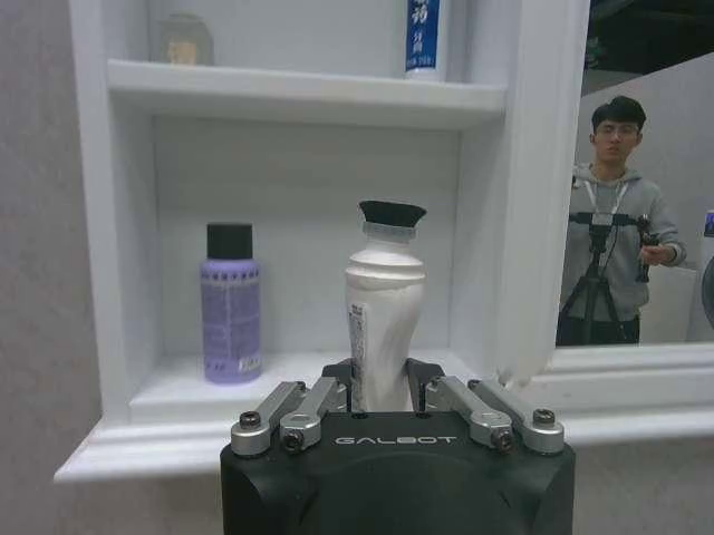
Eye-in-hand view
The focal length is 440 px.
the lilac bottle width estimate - 0.04 m
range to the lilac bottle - 0.32 m
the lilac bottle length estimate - 0.12 m
